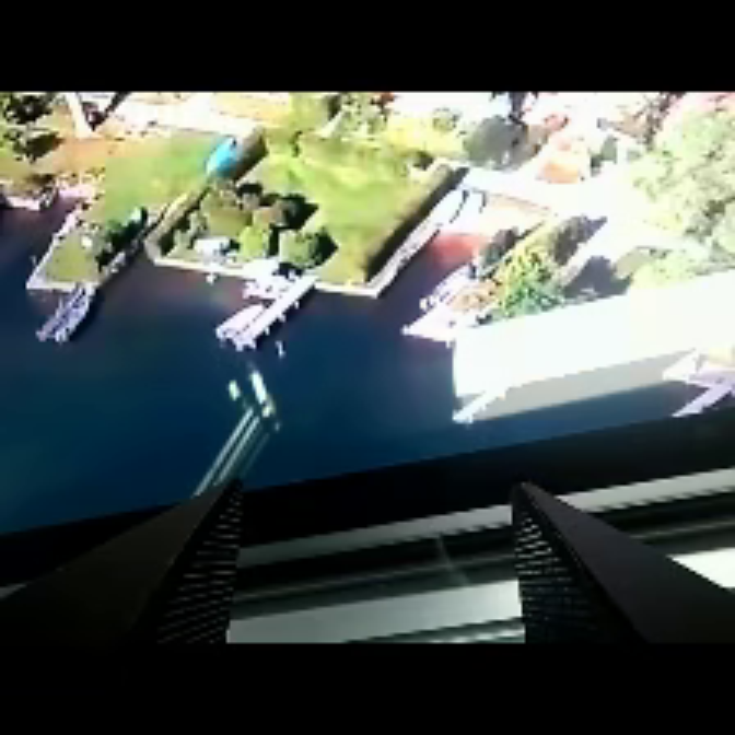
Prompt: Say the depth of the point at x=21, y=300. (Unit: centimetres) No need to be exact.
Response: 37

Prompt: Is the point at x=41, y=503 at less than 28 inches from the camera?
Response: yes

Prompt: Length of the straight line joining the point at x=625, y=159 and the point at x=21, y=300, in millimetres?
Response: 288

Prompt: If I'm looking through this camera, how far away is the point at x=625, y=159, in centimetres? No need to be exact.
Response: 33

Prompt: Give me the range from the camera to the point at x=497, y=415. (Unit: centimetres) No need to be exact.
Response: 38

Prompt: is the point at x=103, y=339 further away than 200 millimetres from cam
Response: yes

